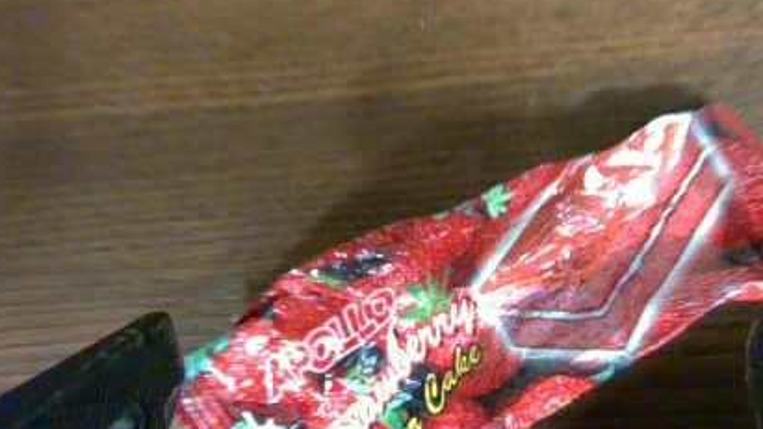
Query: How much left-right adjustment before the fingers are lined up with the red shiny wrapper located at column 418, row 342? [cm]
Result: left 1.0 cm
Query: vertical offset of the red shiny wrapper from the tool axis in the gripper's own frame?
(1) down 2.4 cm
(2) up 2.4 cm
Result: (1) down 2.4 cm
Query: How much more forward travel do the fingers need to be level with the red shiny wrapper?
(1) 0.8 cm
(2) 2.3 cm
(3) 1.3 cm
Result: (2) 2.3 cm
